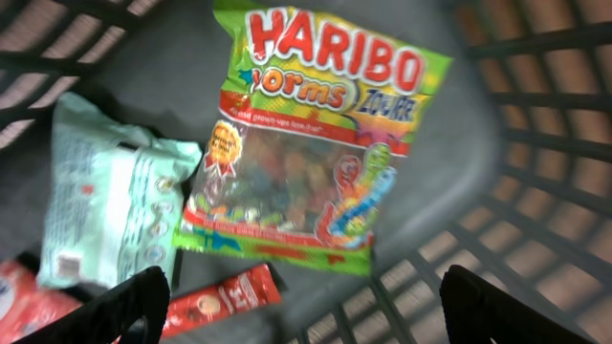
Is the pale mint packet at 120,171 neither left of the centre nor in the exact middle of the photo?
No

In a mirrored copy of this image, which would be further right, the pale mint packet at 120,171 or the red packet at 247,291?
The pale mint packet

